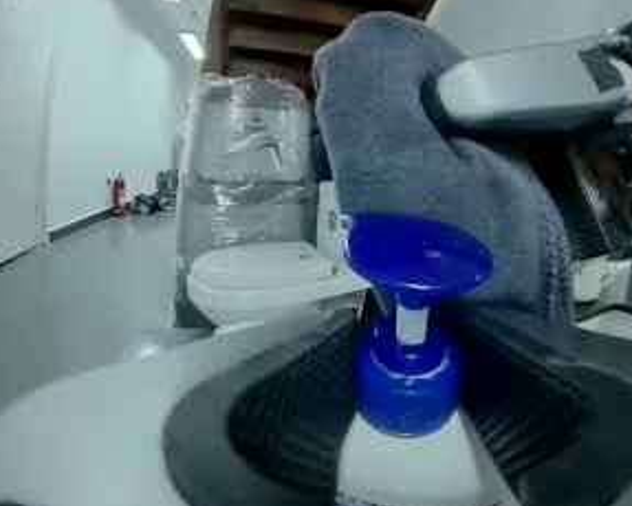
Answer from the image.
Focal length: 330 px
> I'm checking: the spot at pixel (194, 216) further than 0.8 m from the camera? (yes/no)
Yes
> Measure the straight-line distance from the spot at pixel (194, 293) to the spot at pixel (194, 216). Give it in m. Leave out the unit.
0.42
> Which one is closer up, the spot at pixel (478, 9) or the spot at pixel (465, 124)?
spot at pixel (465, 124)
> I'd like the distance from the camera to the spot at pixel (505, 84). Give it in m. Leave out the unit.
0.08
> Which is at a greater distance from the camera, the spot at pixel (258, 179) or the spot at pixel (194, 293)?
spot at pixel (258, 179)
